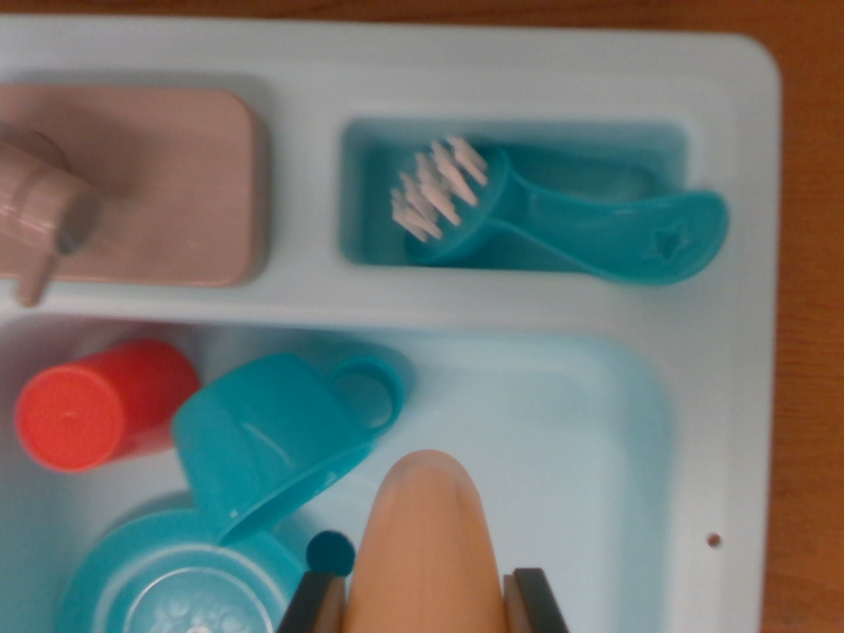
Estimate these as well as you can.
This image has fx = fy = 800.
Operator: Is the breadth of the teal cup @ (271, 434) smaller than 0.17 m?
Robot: Yes
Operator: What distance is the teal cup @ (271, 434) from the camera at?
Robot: 0.238 m
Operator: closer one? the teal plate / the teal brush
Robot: The teal brush
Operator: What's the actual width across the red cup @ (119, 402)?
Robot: 0.031 m
